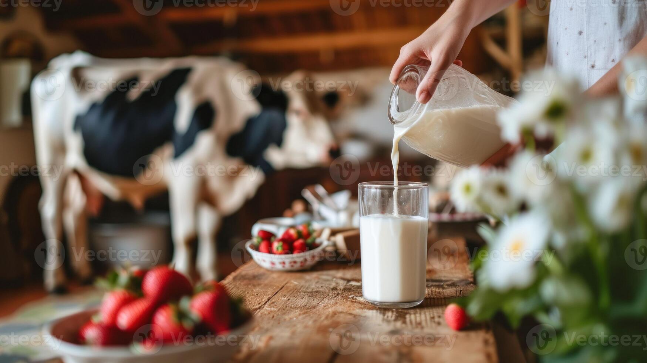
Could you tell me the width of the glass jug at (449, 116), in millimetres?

132

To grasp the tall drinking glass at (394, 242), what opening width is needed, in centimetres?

9

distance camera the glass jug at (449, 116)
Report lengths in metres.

1.02

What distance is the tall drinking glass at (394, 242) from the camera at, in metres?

0.96

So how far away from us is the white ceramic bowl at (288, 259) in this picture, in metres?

1.15

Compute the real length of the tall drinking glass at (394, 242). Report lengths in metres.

0.16

